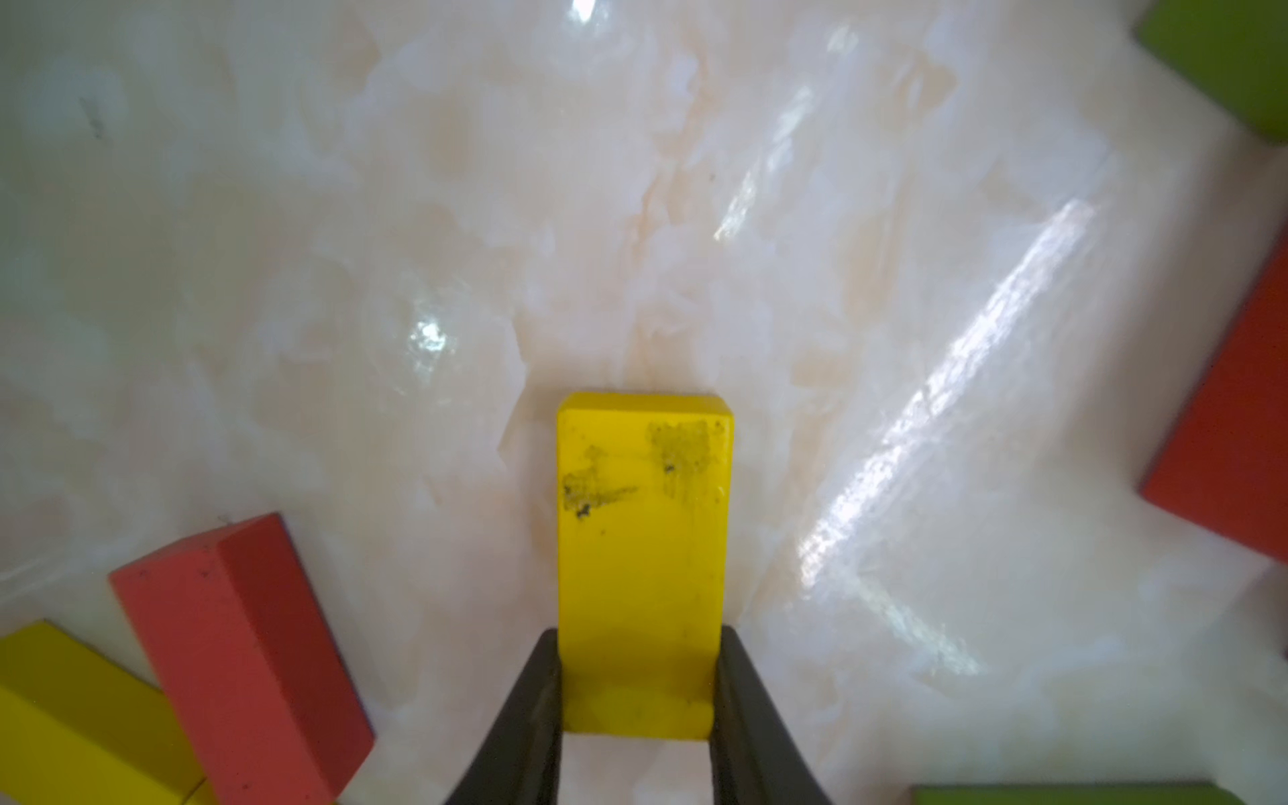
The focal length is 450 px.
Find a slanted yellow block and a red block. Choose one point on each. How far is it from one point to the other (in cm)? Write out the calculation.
Slanted yellow block: at (646, 448), depth ≈ 7.5 cm
Red block: at (217, 599), depth ≈ 9.3 cm
Offset in the image plane ≈ 9.4 cm
Depth offset = 9.3 - 7.5 = 1.8 cm
Total distance = sqrt(offset in the image plane^2 + depth offset^2) = sqrt(9.4^2 + 1.8^2) = 9.6 cm
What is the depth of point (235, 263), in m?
0.09
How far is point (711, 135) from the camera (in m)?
0.08
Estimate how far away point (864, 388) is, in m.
0.09
